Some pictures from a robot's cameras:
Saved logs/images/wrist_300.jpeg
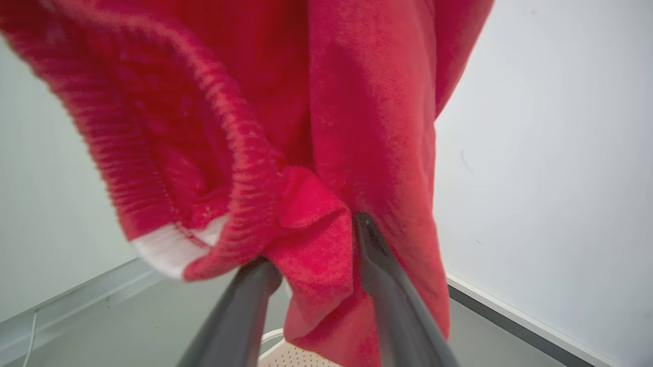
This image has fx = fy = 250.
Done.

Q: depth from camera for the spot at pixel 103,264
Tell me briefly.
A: Approximately 22.5 inches.
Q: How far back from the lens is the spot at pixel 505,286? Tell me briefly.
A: Roughly 21.2 inches from the viewpoint.
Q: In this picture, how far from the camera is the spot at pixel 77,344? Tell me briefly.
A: 18.5 inches from the camera.
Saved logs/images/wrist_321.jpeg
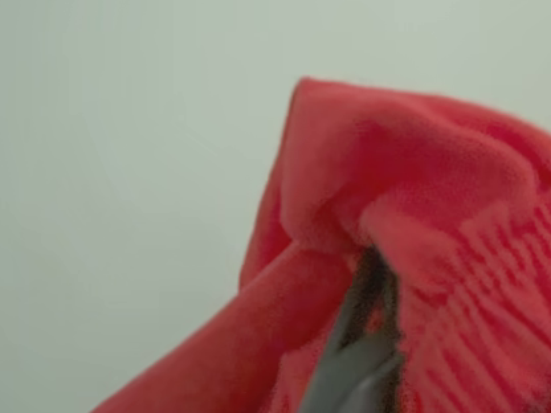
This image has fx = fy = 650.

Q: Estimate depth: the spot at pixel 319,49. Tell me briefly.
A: Maybe 23.8 inches.
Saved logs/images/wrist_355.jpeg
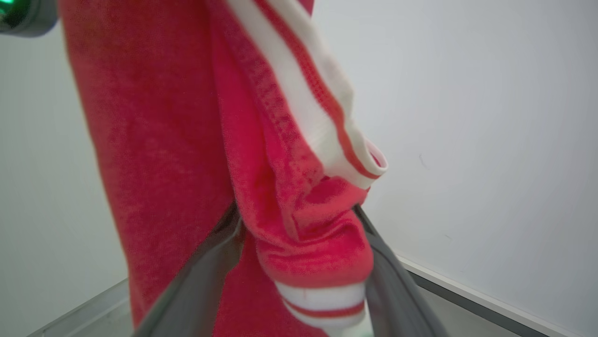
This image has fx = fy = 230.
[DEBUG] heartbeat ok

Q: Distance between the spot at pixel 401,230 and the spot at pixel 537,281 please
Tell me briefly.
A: Estimated: 11.5 inches.
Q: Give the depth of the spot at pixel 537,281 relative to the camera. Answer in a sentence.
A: It's 17.1 inches away.
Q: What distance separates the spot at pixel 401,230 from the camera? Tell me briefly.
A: About 24.9 inches from the camera.
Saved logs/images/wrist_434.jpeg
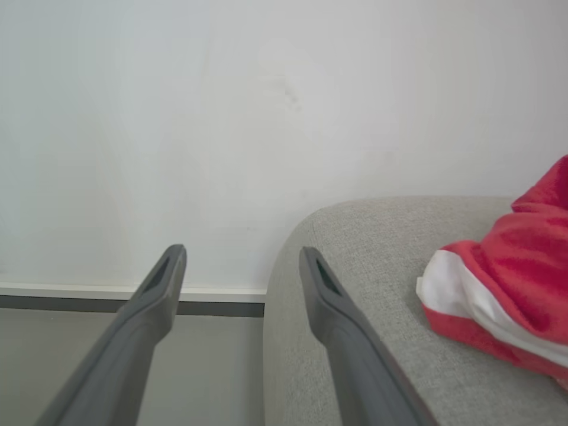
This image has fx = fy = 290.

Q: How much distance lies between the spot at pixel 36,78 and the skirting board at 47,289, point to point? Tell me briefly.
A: About 15.4 inches.
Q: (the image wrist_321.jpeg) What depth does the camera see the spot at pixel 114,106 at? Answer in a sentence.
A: The spot at pixel 114,106 sits about 21.6 inches away.
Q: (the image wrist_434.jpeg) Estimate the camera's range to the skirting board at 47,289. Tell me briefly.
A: Roughly 19.6 inches.
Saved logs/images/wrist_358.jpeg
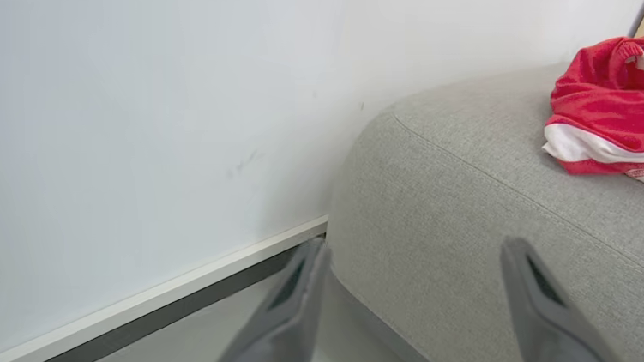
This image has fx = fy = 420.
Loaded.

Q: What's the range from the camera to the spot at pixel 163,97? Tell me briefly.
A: Roughly 17.4 inches.
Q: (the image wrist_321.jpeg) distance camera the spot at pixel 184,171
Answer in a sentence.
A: The spot at pixel 184,171 sits about 23.4 inches away.
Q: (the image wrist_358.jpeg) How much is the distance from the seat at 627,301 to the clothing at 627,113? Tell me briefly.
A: Roughly 6.5 inches.
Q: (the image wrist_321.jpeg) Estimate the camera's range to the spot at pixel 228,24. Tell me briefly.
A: Looks like 22.1 inches.
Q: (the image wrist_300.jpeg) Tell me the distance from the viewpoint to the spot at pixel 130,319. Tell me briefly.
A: Depth: 21.0 inches.
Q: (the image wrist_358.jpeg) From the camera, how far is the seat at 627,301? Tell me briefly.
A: Depth: 10.9 inches.
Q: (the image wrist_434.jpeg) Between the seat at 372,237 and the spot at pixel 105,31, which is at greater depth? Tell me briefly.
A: Looks like the spot at pixel 105,31.
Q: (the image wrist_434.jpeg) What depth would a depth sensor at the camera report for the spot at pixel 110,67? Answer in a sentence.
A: The spot at pixel 110,67 sits about 14.3 inches away.
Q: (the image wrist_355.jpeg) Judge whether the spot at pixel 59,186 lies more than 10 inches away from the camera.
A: Yes
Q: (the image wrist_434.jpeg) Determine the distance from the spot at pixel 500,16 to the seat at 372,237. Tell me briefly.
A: About 14.2 inches apart.
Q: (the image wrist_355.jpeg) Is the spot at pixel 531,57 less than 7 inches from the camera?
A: No
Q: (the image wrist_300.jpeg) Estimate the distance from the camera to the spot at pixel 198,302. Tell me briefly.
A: Approximately 21.8 inches.
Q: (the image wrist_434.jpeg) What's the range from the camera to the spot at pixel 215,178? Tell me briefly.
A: Around 17.7 inches.
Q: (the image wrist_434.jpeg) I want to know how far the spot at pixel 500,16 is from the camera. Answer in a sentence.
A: That's 15.5 inches.
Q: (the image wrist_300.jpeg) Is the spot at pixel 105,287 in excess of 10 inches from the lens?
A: Yes
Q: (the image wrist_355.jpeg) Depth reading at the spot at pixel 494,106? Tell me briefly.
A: Depth: 14.6 inches.
